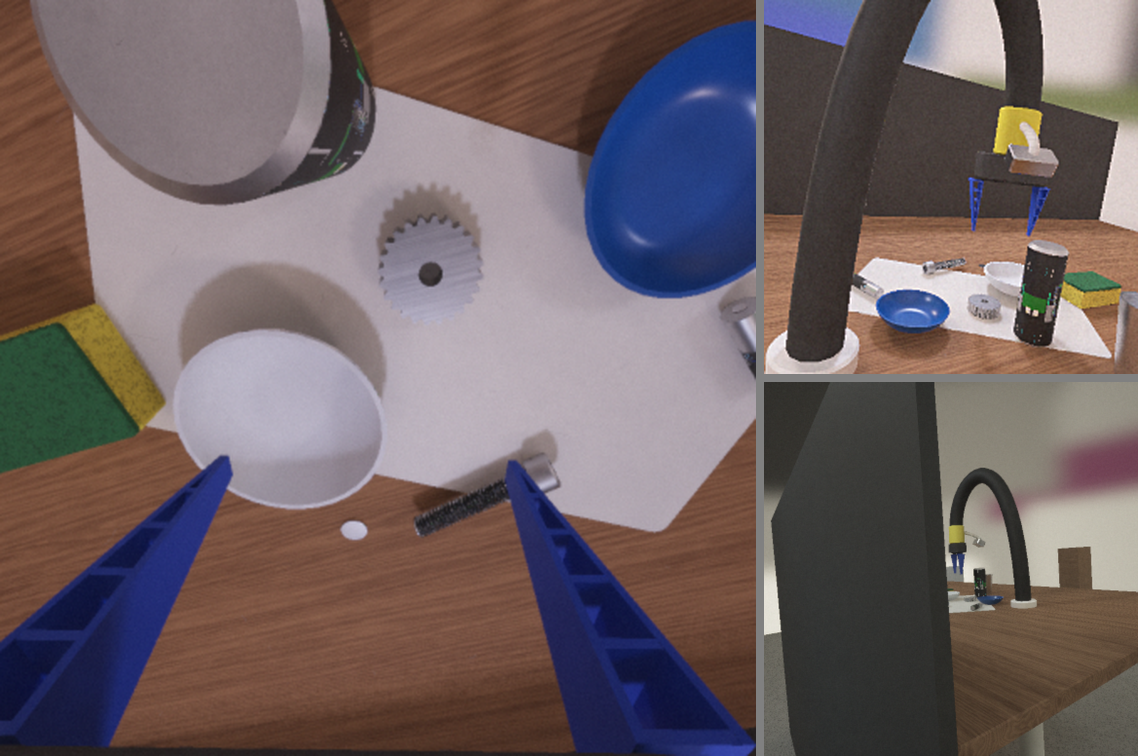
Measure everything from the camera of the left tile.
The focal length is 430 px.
[INFO] the coin at (354,528) camera depth: 316 mm.
[INFO] farther from viewpoint the bolt at (485,498) vs the gear at (437,289): The bolt.
[INFO] estimated depth of the spot at (550,211): 211 mm.
